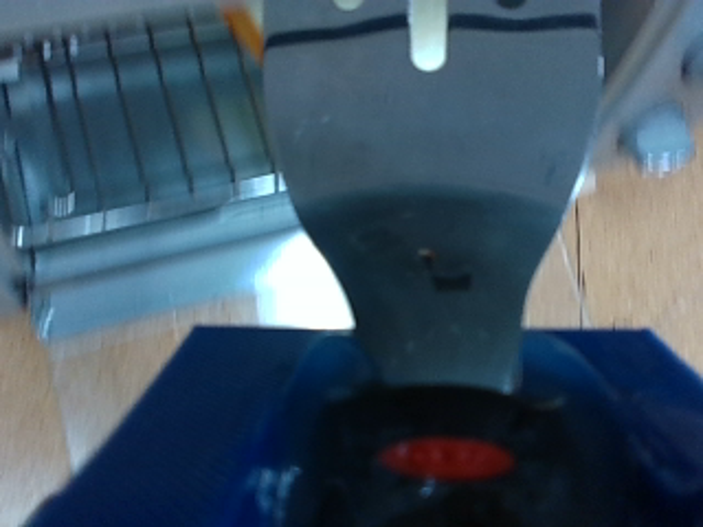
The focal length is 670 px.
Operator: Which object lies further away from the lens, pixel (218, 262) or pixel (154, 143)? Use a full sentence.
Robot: Checking pixel (218, 262) against pixel (154, 143), the farther from the camera turns out to be pixel (218, 262).
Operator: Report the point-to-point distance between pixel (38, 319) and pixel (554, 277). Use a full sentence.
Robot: The 3D distance between pixel (38, 319) and pixel (554, 277) comes to 315 mm.
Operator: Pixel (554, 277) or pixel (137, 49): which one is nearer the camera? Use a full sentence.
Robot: Between pixel (554, 277) and pixel (137, 49), the lens is nearest to pixel (137, 49).
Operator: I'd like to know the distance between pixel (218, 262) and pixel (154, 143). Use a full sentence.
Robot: The distance separating pixel (218, 262) and pixel (154, 143) is roughly 74 mm.
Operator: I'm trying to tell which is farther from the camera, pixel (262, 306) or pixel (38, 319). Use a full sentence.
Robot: Of pixel (262, 306) and pixel (38, 319), the more distant from the viewpoint is pixel (262, 306).
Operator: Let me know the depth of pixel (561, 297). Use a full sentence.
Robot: Relative to the camera, pixel (561, 297) sits at a depth of 453 mm.
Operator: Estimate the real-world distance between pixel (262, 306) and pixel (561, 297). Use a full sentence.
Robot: The vector from pixel (262, 306) to pixel (561, 297) has a length of 203 mm.
